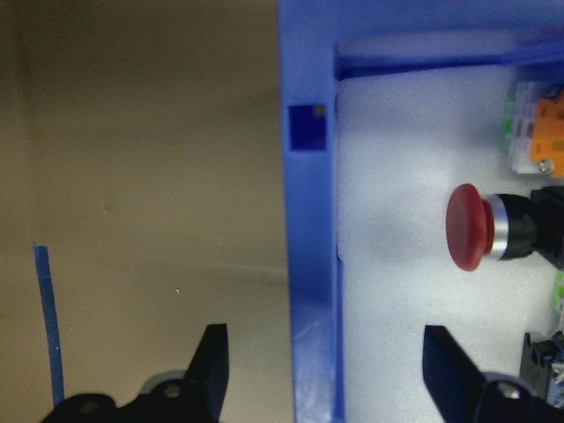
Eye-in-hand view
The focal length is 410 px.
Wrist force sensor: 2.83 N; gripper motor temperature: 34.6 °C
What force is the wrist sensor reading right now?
The wrist force sensor is reading 2.83 N.

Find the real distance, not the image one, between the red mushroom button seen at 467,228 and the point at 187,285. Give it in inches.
Approximately 6.6 inches

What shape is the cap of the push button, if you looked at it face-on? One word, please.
Round

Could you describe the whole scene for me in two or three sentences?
A blue-rimmed container with a pale interior sits on a brown surface, seen from above. Inside it on the right are a red push button with a black body and some orange, green and dark parts that are only partly in view. Two dark gripper fingers show at the bottom of the photo, and a strip of blue tape lies on the brown surface at the left.

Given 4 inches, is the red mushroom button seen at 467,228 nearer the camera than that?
No

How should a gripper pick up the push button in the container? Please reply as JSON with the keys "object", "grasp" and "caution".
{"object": "red push button with a black body", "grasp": "close the fingers gently around the black body behind the cap", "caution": "avoid pressing the cap or bumping the parts beside it"}

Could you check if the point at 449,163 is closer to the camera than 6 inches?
No

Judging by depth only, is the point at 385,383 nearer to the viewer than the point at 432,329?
No

